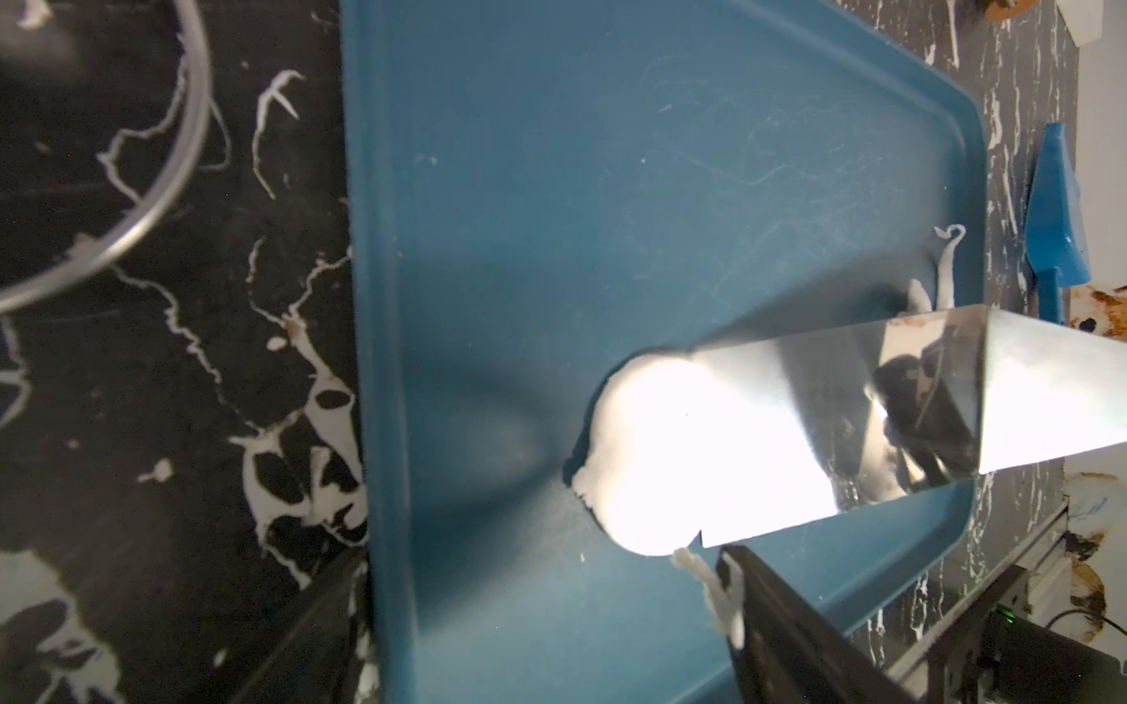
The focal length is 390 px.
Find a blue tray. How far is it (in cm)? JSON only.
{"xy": [631, 174], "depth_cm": 12.6}
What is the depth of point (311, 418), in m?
0.093
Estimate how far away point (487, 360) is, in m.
0.106
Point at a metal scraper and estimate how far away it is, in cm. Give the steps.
Position in the image: (898, 406)
Edges: (895, 318), (922, 490)
Apparent size = √((922 - 895)² + (490 - 318)²) = 174 px
Real size ≈ 6.6 cm
Depth = focal length × real size / apparent size = 390 × 6.6 / 174 = 14.8 cm
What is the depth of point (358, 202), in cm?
9.2
